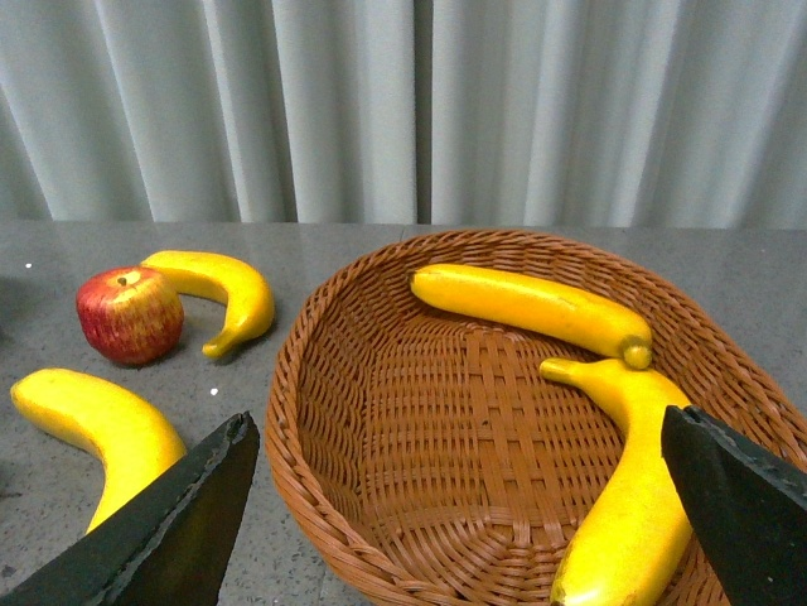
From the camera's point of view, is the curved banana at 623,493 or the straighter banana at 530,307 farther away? The straighter banana is farther.
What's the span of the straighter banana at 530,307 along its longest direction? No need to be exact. 176 mm.
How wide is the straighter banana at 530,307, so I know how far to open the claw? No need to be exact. Roughly 40 mm.
